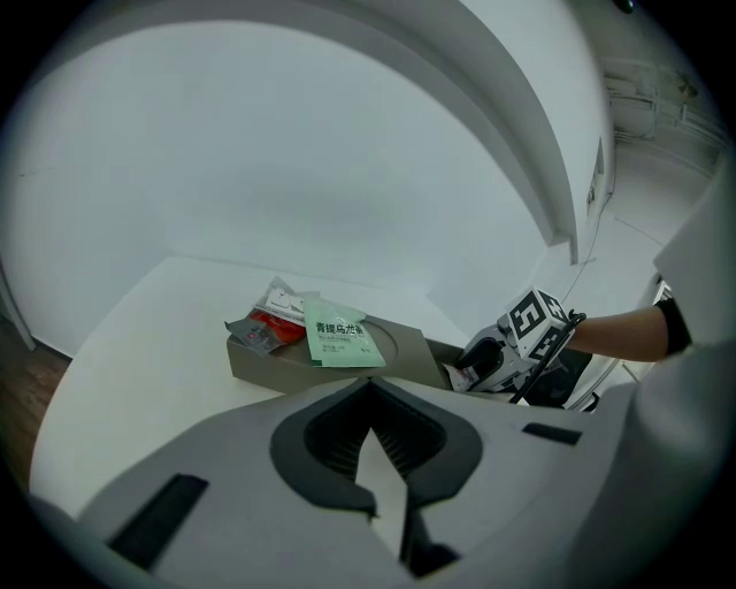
<question>Can you tell me whether the surface at (x=230, y=180) or the surface at (x=375, y=186) is closer to the camera?</question>
<answer>The surface at (x=230, y=180).</answer>
<question>Note to self: check how much farther the white-and-red packet at (x=278, y=310) is from the camera than the grey packet at (x=251, y=335).</question>
<answer>Roughly 2.8 cm.</answer>
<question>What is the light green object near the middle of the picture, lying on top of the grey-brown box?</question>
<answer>A packet with Chinese writing</answer>
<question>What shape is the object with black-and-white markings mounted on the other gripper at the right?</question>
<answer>A cube</answer>
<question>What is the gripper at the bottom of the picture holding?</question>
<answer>Nothing that can be seen</answer>
<question>How far does the camera sit from the surface at (x=442, y=165)?</question>
<answer>Roughly 40.4 cm.</answer>
<question>How far does the surface at (x=300, y=223) lie from the point of view of this shot?</question>
<answer>Roughly 37.5 cm.</answer>
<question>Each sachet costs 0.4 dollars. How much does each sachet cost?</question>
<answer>Each sachet costs 0.4 dollars.</answer>
